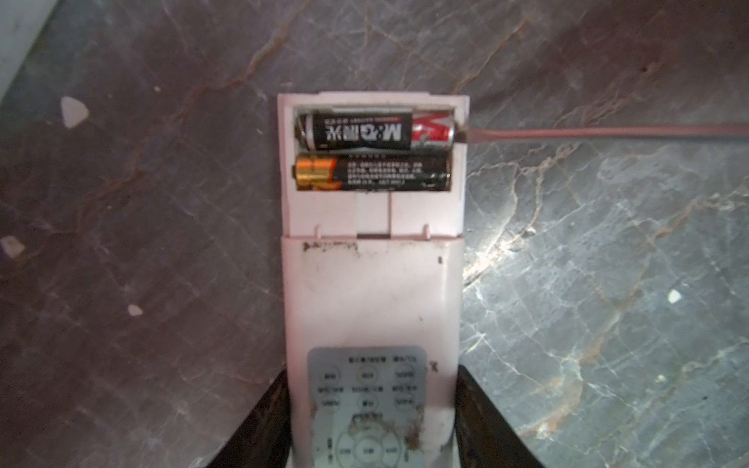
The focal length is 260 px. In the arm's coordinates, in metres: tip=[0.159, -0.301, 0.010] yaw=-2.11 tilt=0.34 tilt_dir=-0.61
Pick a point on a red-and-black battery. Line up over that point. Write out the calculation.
Red-and-black battery: at (326, 130)
Going straight down, the gripper lands at: (369, 384)
Offset right in the picture: about -0.012 m
Offset up in the picture: about 0.079 m
Picture right, in the arm's axes = (cos(yaw), sin(yaw)) = (cos(-2.11), sin(-2.11)) = (-0.513, -0.858)
Picture up, in the arm's axes = (-sin(yaw), cos(yaw)) = (0.858, -0.513)
Move = offset right * picture right + offset up * picture up = -0.012 * (-0.513, -0.858) + 0.079 * (0.858, -0.513) = (0.074, -0.030) m
New position = tip + move = (0.159, -0.301) + (0.074, -0.030) = (0.233, -0.331) m
Length of the move = sqrt(0.074^2 + (-0.030)^2) = 0.080 m
Lined up already (within 0.02 m)? 0.080 >= 0.02, so no
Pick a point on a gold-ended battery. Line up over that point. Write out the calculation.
Gold-ended battery: at (355, 171)
Going straight down, the gripper lands at: (369, 384)
Offset right in the picture: about -0.004 m
Offset up in the picture: about 0.069 m
Picture right, in the arm's axes = (cos(yaw), sin(yaw)) = (cos(-2.11), sin(-2.11)) = (-0.513, -0.858)
Picture up, in the arm's axes = (-sin(yaw), cos(yaw)) = (0.858, -0.513)
Move = offset right * picture right + offset up * picture up = -0.004 * (-0.513, -0.858) + 0.069 * (0.858, -0.513) = (0.061, -0.032) m
New position = tip + move = (0.159, -0.301) + (0.061, -0.032) = (0.220, -0.333) m
Length of the move = sqrt(0.061^2 + (-0.032)^2) = 0.069 m
Lined up already (within 0.02 m)? 0.069 >= 0.02, so no
